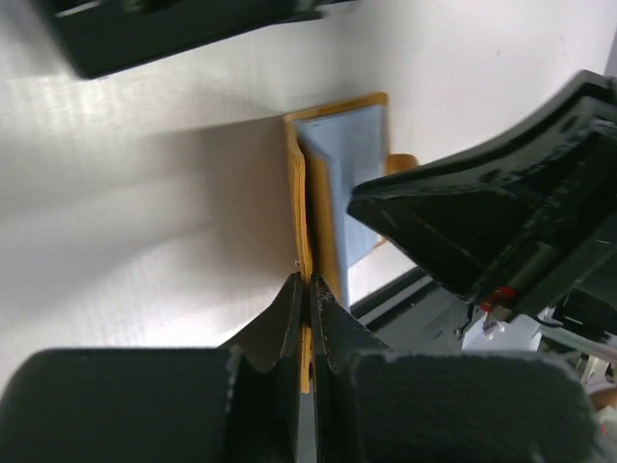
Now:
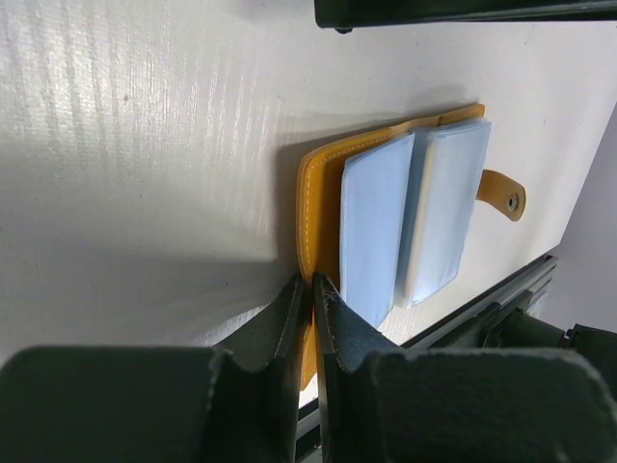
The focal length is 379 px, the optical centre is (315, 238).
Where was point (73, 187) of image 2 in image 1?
out of view
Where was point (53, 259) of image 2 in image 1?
out of view
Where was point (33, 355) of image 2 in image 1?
on the gripper
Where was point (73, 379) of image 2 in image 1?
on the gripper
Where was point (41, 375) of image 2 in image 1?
on the gripper
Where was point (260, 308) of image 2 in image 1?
on the gripper
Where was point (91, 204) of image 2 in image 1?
out of view
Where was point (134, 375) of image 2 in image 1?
on the gripper
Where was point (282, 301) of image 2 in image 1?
on the gripper
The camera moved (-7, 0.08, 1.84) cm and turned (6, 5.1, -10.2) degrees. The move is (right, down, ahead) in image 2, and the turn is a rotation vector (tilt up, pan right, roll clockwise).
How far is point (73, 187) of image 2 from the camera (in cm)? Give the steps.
Same point in image 1: out of view, so can't triangulate
Depth by eye ≈ 8.1 cm
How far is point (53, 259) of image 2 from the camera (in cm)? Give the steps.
Same point in image 1: out of view, so can't triangulate
Depth by eye ≈ 8.3 cm
